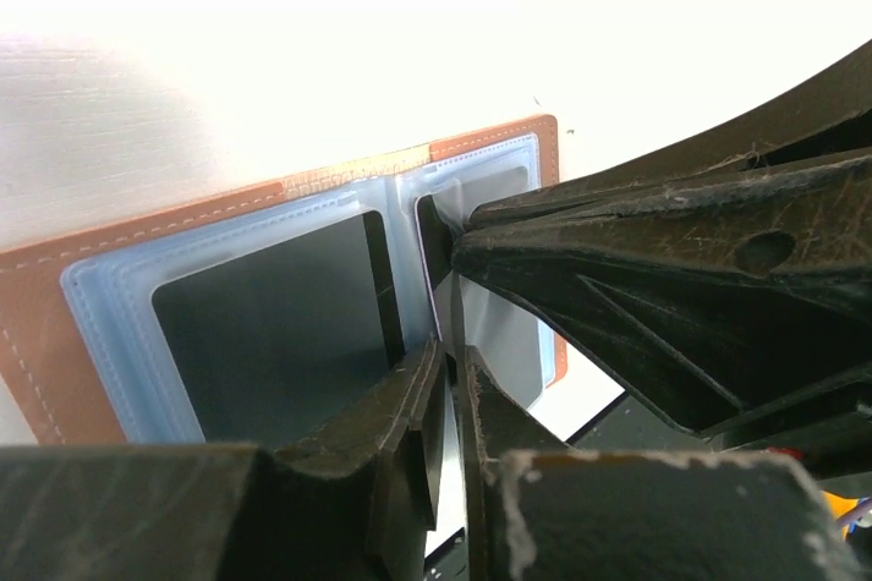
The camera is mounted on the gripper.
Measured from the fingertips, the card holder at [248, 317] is 5.5 centimeters away.
